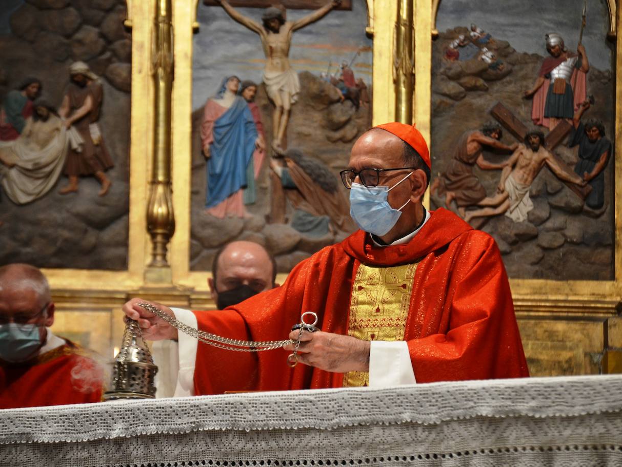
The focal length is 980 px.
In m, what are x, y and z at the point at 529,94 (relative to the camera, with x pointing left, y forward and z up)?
(-1.70, 7.58, 1.08)

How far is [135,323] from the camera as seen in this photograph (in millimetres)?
3566

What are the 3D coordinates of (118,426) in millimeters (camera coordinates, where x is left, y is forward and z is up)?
(551, 2802, -552)

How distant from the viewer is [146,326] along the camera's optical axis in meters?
3.68

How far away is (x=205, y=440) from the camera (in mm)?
2753

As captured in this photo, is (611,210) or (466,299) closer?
(466,299)

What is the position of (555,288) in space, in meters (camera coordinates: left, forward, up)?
(-1.84, 7.32, -0.41)

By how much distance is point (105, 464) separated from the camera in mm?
2815

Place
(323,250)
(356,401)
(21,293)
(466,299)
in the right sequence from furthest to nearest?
1. (21,293)
2. (323,250)
3. (466,299)
4. (356,401)

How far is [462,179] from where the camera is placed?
295 inches

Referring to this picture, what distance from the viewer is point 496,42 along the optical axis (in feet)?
25.1

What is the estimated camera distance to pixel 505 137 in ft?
24.8

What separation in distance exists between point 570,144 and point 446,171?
0.99 meters

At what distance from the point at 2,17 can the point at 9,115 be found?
30.5 inches

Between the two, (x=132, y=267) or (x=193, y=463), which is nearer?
(x=193, y=463)

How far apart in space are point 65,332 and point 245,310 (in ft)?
11.1

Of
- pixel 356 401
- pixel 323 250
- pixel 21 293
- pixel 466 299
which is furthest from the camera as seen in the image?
pixel 21 293

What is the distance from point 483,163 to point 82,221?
10.1 ft

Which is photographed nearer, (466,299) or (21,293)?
(466,299)

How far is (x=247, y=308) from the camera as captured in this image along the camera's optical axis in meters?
4.12

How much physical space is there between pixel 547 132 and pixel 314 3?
6.87ft

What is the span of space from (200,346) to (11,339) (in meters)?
1.68

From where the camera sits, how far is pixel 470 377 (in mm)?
3444
